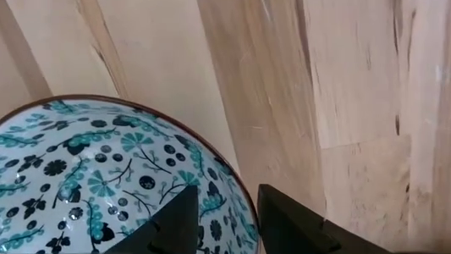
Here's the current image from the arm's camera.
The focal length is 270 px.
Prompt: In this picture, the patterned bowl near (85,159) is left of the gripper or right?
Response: Left.

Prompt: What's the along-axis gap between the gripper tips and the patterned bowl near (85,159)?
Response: Approximately 43 millimeters.

